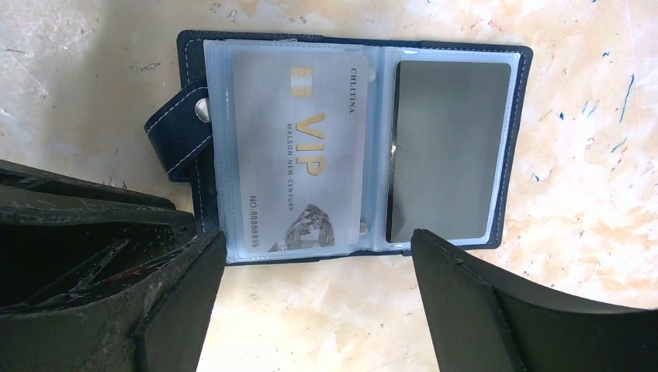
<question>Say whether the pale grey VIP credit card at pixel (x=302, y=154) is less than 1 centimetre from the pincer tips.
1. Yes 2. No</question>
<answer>2.</answer>
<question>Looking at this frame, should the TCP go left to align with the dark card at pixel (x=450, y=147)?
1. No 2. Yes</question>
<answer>1.</answer>
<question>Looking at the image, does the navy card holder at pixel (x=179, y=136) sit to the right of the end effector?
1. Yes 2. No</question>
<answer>2.</answer>
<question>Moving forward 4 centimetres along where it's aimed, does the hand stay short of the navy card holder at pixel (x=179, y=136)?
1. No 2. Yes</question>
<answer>1.</answer>
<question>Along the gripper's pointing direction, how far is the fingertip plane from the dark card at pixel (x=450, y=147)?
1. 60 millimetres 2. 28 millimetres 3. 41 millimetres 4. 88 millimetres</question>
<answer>3.</answer>
